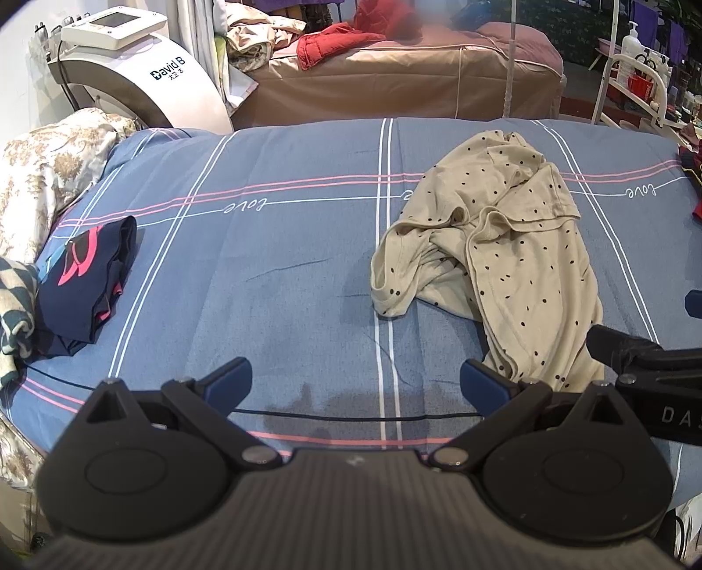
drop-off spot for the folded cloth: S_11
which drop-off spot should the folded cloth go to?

S_11

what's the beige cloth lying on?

the beige cloth is lying on a blue cover with white and pink stripes.

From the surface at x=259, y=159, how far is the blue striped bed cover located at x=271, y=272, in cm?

About 25cm.

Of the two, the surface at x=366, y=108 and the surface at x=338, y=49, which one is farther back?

The surface at x=366, y=108.

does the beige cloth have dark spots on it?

yes, it has dark spots

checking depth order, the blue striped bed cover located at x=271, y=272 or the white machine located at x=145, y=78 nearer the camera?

The blue striped bed cover.

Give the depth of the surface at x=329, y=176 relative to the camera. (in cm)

About 46cm.

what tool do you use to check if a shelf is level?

a spirit level

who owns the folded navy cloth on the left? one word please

unknown

